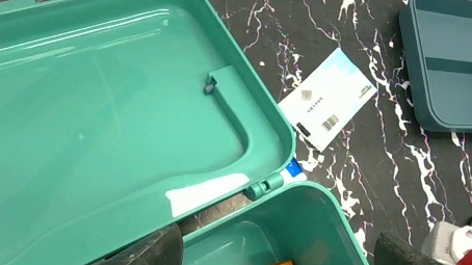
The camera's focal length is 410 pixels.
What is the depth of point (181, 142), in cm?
24.8
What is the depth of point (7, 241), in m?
0.20
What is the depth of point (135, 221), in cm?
20.7
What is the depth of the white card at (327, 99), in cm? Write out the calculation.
Physical span ~ 5.7 cm
Endpoints: (307, 78), (348, 121)
Span in pixels = sqrt((348 - 307)**2 + (121 - 78)**2) = 59 px
Depth = focal length * physical span / span in pixels = 410 * 5.7 / 59 = 39.6 cm
